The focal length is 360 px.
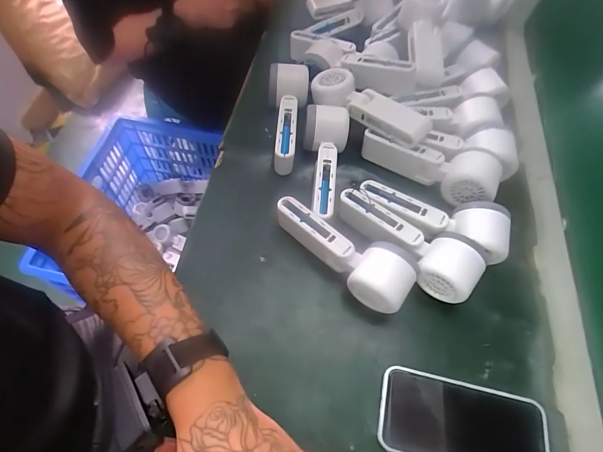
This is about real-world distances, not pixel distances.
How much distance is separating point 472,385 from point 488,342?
52 mm

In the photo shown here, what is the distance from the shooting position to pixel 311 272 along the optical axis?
0.401 meters

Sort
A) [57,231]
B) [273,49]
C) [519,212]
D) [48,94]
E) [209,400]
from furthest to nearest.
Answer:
1. [48,94]
2. [273,49]
3. [519,212]
4. [57,231]
5. [209,400]

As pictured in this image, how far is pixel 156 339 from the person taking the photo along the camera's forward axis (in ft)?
0.925

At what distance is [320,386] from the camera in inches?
13.59

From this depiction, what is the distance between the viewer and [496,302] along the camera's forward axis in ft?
1.282

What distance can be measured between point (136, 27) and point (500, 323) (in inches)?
26.36

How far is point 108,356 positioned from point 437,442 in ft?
1.313

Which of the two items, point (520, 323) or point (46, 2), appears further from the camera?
point (46, 2)

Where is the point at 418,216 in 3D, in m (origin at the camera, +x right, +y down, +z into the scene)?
(0.127, -0.011, 0.398)

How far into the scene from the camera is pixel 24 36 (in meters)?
1.265

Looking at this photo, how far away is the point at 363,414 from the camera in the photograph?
0.333 metres

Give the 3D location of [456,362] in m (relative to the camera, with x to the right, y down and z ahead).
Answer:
(0.155, 0.137, 0.367)

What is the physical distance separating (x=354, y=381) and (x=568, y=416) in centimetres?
19.8

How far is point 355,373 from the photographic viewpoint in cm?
35.1

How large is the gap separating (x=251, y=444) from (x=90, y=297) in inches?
7.39

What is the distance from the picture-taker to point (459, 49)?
52.8 centimetres

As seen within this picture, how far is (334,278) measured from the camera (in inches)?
15.61

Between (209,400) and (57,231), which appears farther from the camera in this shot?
(57,231)

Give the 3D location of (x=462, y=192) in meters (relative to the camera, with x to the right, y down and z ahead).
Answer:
(0.184, -0.038, 0.422)

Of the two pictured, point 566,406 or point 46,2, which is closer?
point 566,406

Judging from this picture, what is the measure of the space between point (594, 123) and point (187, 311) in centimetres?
114.0

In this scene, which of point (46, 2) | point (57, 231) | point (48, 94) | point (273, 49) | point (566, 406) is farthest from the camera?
point (48, 94)
